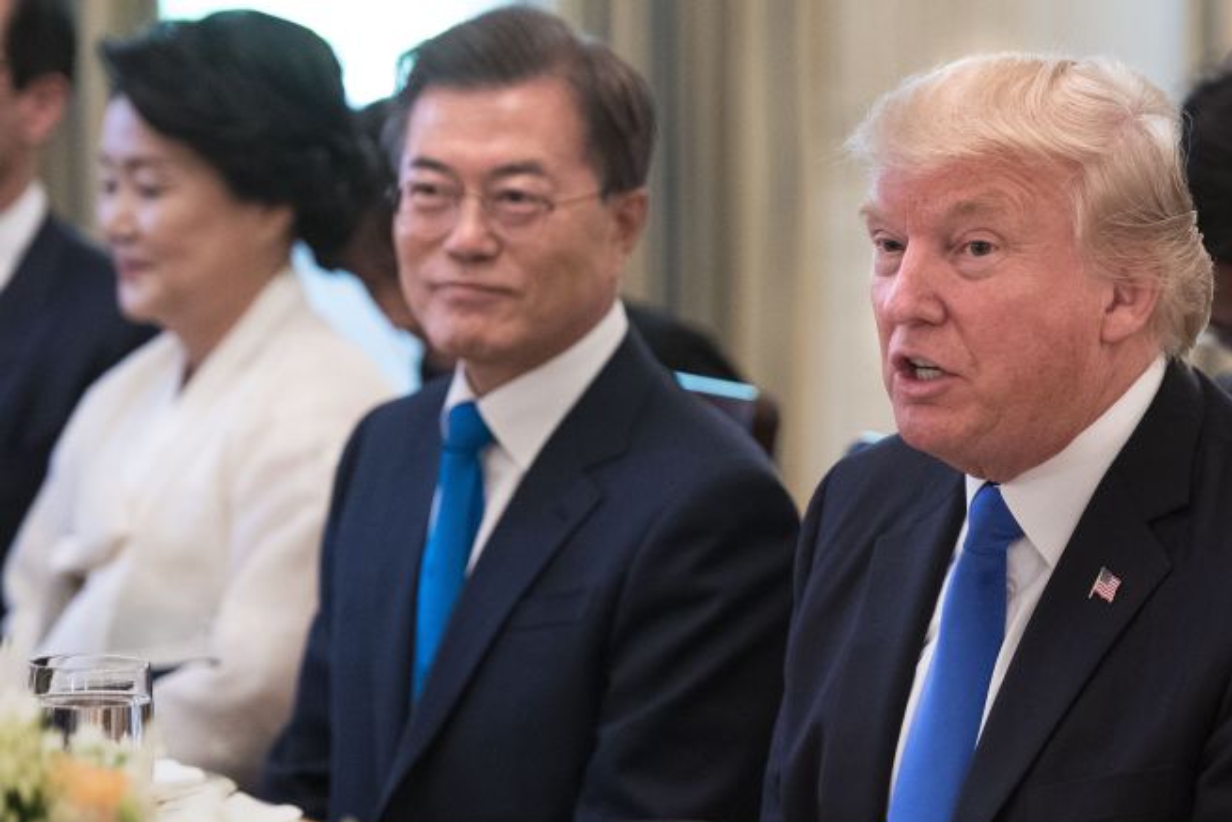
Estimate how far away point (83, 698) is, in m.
3.924
